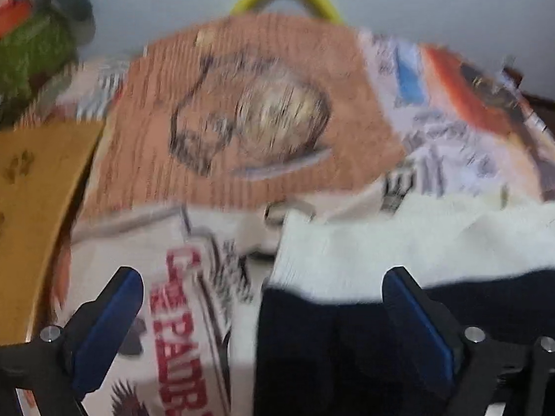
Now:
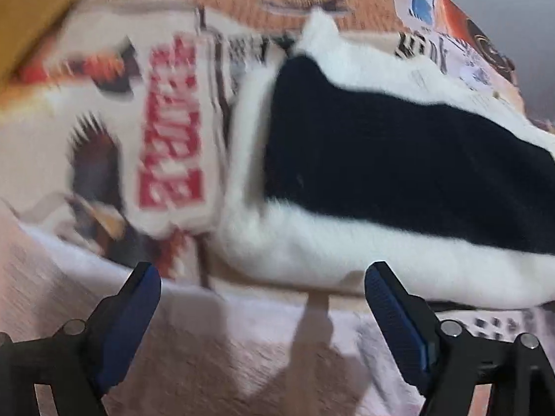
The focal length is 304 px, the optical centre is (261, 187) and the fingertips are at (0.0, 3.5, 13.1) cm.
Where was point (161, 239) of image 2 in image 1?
out of view
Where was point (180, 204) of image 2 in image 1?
out of view
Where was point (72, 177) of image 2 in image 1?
out of view
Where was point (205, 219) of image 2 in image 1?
out of view
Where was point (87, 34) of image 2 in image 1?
[88, 275]
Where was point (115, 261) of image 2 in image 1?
out of view
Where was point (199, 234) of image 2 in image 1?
out of view
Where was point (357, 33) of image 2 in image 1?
[336, 203]
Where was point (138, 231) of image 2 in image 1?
out of view
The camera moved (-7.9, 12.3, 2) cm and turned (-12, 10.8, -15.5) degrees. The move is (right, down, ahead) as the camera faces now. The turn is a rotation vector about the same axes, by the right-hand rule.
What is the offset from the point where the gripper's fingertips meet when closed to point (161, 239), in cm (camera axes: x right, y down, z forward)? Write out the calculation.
In image 1: out of view, so can't triangulate
Depth ≈ 15.2 cm
Right of the camera ≈ -5.3 cm
Down from the camera ≈ 2.8 cm
From the fingertips = (right, down, depth) - fingertips = (-5.3, 2.8, 15.2) - (0.0, 3.5, 13.1) = (-5.3, -0.7, 2.1) cm
Between the fingers? no
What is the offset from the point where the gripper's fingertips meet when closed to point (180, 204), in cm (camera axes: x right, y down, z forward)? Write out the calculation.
In image 1: out of view, so can't triangulate
Depth ≈ 16.3 cm
Right of the camera ≈ -4.5 cm
Down from the camera ≈ 1.0 cm
From the fingertips = (right, down, depth) - fingertips = (-4.5, 1.0, 16.3) - (0.0, 3.5, 13.1) = (-4.5, -2.5, 3.2) cm
Between the fingers? no
